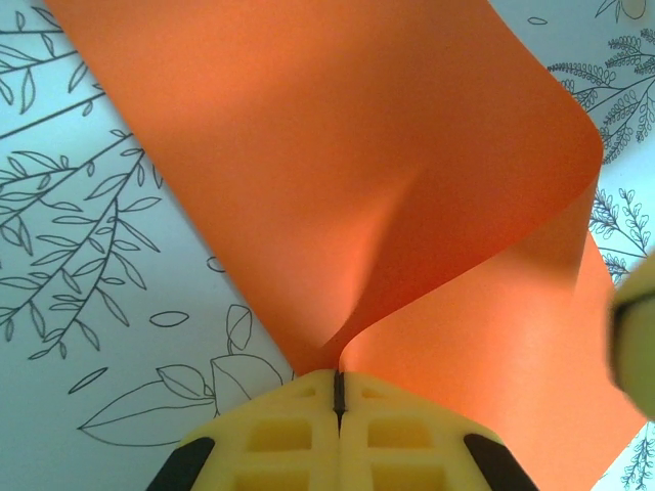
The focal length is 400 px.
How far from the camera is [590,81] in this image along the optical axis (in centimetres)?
12.4

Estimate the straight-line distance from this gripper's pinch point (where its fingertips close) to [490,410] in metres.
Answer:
0.047

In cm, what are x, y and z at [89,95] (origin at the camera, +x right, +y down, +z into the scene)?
(-4.8, -3.0, 7.8)

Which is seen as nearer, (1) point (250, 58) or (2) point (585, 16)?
(1) point (250, 58)

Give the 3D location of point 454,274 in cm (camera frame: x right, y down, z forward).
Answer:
(3.3, 0.8, 10.6)

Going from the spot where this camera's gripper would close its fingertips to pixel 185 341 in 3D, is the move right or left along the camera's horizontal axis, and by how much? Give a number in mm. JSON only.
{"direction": "left", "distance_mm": 33}

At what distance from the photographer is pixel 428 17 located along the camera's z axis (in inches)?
4.03

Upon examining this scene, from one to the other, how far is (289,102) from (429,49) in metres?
0.041

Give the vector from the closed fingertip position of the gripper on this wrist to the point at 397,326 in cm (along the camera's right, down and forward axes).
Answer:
(1.5, -1.4, 0.7)

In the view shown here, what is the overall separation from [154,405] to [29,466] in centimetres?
2.4

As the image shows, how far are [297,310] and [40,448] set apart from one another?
56 millimetres

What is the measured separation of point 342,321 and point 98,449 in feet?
0.187

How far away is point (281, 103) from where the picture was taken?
0.090m

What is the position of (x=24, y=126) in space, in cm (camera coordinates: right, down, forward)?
(-5.8, -2.3, 7.5)

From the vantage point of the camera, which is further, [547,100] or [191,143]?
[547,100]

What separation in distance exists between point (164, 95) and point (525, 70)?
9.8 cm

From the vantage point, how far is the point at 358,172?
0.317 feet

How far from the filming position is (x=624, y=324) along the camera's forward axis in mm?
51

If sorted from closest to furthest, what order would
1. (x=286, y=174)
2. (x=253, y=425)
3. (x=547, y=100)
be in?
(x=253, y=425), (x=286, y=174), (x=547, y=100)

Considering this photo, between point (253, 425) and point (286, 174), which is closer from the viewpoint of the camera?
point (253, 425)

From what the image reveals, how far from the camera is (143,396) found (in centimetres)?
8.2

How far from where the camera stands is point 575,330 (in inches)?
4.79

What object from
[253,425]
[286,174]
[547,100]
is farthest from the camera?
[547,100]

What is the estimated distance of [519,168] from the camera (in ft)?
0.367

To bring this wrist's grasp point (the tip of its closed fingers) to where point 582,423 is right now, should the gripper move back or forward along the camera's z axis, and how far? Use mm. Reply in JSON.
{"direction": "forward", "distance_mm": 31}

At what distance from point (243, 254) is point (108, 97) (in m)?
0.041

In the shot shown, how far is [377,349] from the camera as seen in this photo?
0.323 ft
